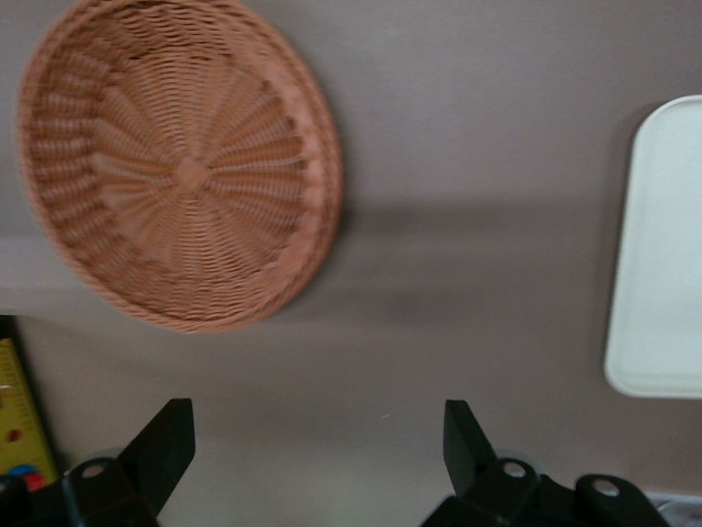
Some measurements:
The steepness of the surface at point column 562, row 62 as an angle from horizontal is 0 degrees.
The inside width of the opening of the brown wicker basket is 27.6 cm.
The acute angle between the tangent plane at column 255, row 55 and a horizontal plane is 55 degrees.
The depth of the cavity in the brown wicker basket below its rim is 4.5 cm.
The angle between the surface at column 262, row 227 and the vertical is 86 degrees.
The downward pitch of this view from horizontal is 70 degrees.
